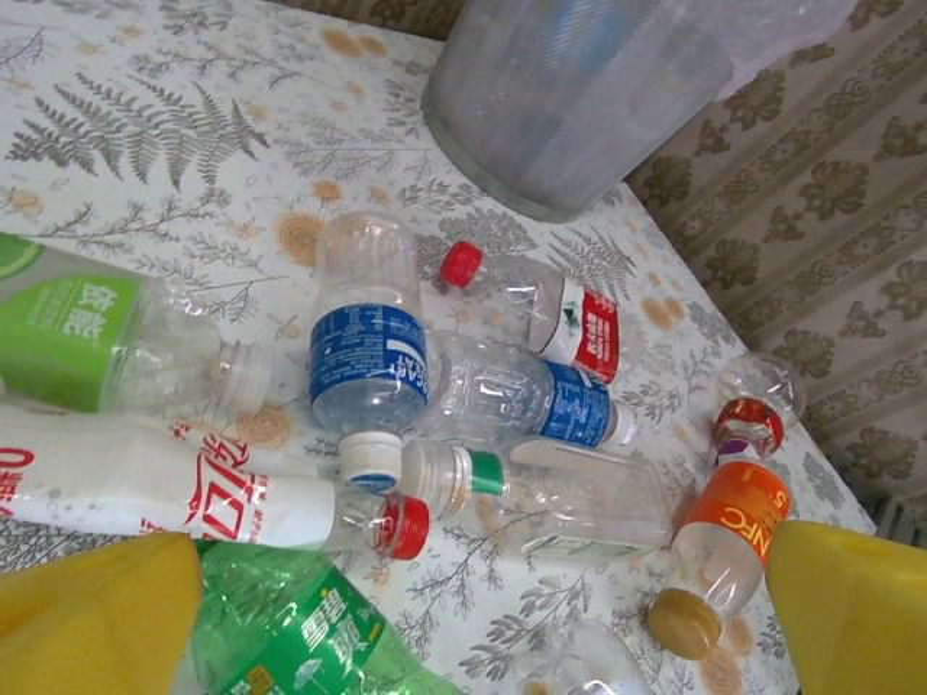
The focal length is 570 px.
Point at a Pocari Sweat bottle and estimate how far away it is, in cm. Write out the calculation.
Pixel: (368, 372)
Edges: (310, 352), (425, 352)
Span in pixels = 425 - 310 = 115 px
Real span: about 5.9 cm
Depth = focal length * real span / span in pixels = 570 * 5.9 / 115 = 29.2 cm
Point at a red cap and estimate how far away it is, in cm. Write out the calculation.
Pixel: (461, 261)
Edges: (450, 284), (470, 244)
Span in pixels = sqrt((470 - 450)^2 + (284 - 244)^2) = 45 px
Real span: about 3.2 cm
Depth = focal length * real span / span in pixels = 570 * 3.2 / 45 = 40.5 cm
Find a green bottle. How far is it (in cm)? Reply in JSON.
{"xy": [284, 626], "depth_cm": 19.8}
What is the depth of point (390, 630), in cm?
22.4
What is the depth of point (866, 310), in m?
0.632
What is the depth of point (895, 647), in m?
0.065
